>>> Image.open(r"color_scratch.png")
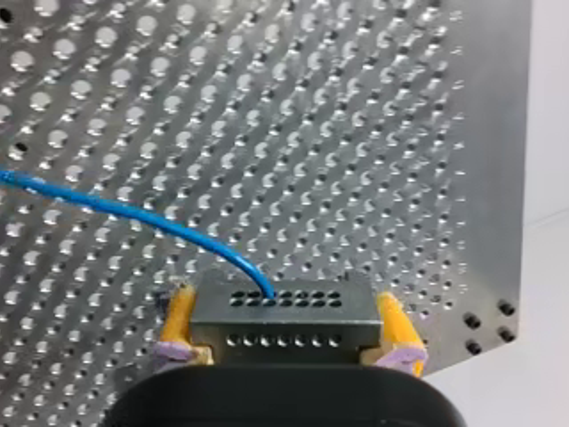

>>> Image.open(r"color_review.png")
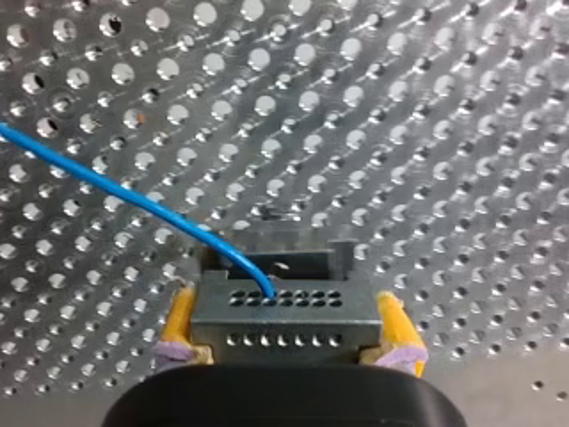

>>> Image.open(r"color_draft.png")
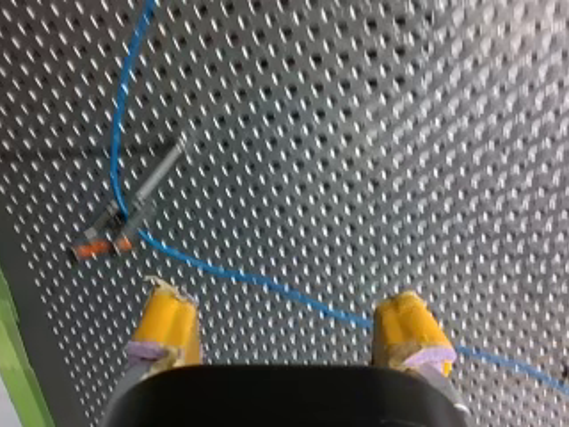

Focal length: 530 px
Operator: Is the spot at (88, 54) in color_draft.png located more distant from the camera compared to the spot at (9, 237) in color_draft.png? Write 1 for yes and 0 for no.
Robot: 0
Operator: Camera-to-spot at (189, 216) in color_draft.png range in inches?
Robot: 18.7 inches
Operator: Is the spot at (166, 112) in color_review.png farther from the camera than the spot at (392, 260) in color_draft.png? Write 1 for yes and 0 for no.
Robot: 0
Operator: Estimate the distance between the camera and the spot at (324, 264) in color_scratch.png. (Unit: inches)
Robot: 14.1 inches
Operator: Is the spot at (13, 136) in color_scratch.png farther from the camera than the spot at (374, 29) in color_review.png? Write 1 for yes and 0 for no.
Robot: 1
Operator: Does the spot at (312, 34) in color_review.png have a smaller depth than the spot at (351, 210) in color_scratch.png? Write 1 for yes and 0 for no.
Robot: 1
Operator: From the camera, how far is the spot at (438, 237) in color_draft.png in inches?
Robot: 17.9 inches
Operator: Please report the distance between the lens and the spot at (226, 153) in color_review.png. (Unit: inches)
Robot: 10.0 inches
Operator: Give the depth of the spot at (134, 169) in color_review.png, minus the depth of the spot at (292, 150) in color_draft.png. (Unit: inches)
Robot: -7.0 inches
